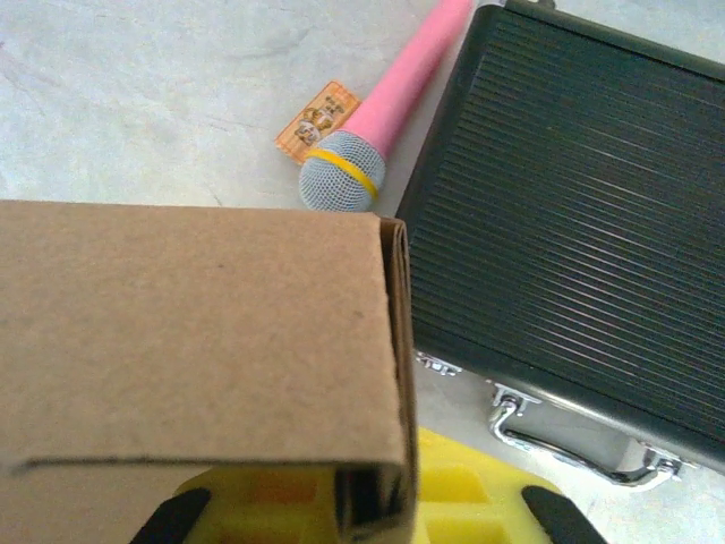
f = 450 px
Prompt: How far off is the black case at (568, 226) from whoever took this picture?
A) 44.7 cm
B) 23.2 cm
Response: B

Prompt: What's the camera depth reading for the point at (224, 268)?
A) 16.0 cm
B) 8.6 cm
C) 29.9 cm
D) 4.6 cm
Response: B

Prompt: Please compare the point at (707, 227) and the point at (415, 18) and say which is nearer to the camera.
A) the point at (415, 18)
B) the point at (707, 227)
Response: B

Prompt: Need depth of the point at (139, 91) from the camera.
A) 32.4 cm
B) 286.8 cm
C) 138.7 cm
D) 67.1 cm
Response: A

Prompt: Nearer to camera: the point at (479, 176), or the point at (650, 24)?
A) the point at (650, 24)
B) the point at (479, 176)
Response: B

